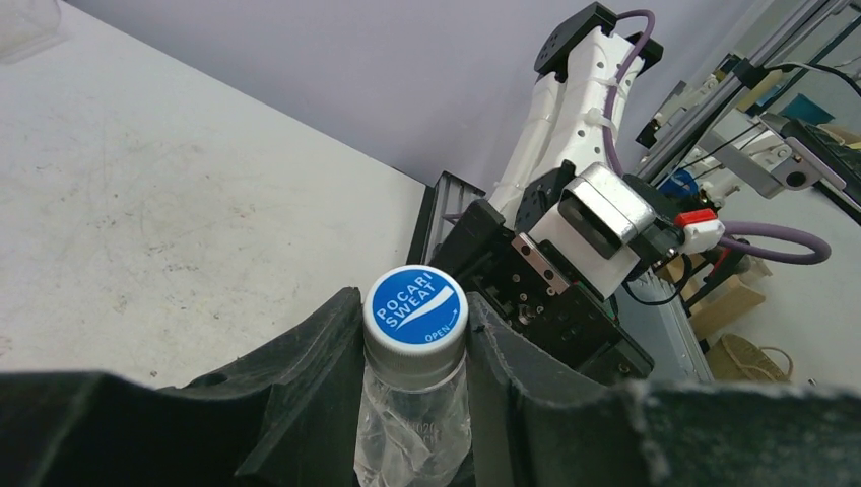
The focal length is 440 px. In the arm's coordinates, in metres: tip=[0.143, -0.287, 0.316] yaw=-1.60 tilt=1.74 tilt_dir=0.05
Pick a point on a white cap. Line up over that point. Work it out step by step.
White cap: at (413, 308)
Spot straight below the gripper: below the image
Gap right in the image: about -0.007 m
Gap up in the image: about -0.020 m (as if seen from straight overhead; perspective puts the point's pixel above the landing spot)
Image right, in the arm's axes = (cos(yaw), sin(yaw)) = (cos(-1.60), sin(-1.60)) = (-0.029, -1.000)
Image up, in the arm's axes = (-sin(yaw), cos(yaw)) = (1.000, -0.029)
Move = gap right * image right + gap up * image up = -0.007 * (-0.029, -1.000) + (-0.020) * (1.000, -0.029) = (-0.020, 0.008) m
Target = tip + move = (0.143, -0.287) + (-0.020, 0.008) = (0.123, -0.279) m
Length of the move = sqrt((-0.020)^2 + 0.008^2) = 0.022 m
Already lined up (within 0.02 m)? 0.022 >= 0.02, so no
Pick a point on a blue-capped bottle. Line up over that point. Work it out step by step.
Blue-capped bottle: at (416, 364)
Spot straight below the gripper: below the image
Gap right in the image: about -0.002 m
Gap up in the image: about -0.033 m (as if seen from straight overhead; perspective puts the point's pixel above the landing spot)
Image right, in the arm's axes = (cos(yaw), sin(yaw)) = (cos(-1.60), sin(-1.60)) = (-0.029, -1.000)
Image up, in the arm's axes = (-sin(yaw), cos(yaw)) = (1.000, -0.029)
Move = gap right * image right + gap up * image up = -0.002 * (-0.029, -1.000) + (-0.033) * (1.000, -0.029) = (-0.033, 0.003) m
Target = tip + move = (0.143, -0.287) + (-0.033, 0.003) = (0.110, -0.284) m
Length of the move = sqrt((-0.033)^2 + 0.003^2) = 0.033 m
Already lined up (within 0.02 m)? 0.033 >= 0.02, so no
